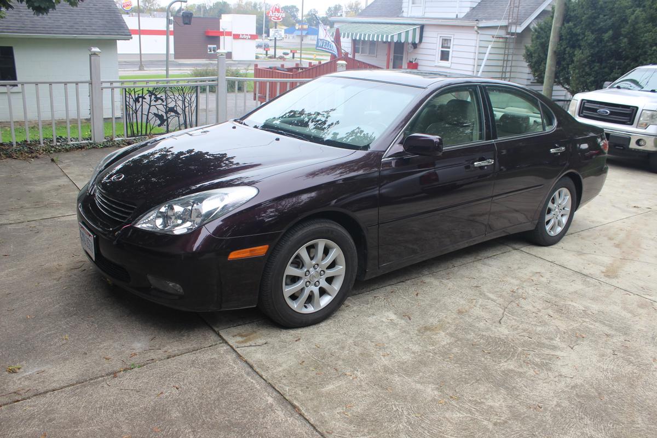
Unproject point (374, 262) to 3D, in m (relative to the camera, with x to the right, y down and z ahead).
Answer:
(0.33, 0.31, 4.07)

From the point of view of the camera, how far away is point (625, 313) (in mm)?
4359

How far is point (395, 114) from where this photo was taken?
421 centimetres

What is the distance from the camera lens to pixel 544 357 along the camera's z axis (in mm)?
3639

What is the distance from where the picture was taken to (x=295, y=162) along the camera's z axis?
12.4 ft

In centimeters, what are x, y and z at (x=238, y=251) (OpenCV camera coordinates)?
(-52, 18, 329)

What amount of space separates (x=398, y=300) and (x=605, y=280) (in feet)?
6.60

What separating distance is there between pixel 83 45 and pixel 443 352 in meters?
17.9

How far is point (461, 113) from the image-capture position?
181 inches

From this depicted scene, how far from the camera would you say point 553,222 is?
566cm

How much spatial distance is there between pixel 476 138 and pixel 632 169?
255 inches

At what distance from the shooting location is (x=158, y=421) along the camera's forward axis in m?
2.74

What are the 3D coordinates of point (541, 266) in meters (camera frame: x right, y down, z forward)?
(1.92, 0.43, 5.16)

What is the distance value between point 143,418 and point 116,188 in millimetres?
1573

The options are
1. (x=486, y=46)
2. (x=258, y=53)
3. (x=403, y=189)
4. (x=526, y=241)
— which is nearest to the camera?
(x=403, y=189)

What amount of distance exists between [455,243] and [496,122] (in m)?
1.08

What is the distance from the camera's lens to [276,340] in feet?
11.7

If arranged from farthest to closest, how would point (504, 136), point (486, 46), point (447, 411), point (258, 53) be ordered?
1. point (258, 53)
2. point (486, 46)
3. point (504, 136)
4. point (447, 411)

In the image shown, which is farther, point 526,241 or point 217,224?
point 526,241

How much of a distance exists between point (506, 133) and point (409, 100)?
44.1 inches

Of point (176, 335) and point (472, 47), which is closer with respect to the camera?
point (176, 335)

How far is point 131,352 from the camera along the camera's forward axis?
329 centimetres

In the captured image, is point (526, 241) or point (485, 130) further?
point (526, 241)
